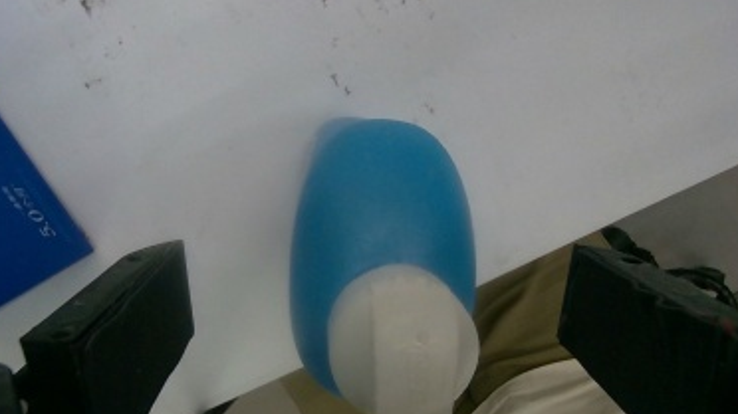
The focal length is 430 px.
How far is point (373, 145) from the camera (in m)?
0.115
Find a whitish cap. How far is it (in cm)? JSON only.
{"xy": [403, 351], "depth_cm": 8.4}
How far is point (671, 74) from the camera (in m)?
0.265
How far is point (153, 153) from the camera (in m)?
0.260
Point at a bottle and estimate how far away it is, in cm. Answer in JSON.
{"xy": [383, 252], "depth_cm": 10.3}
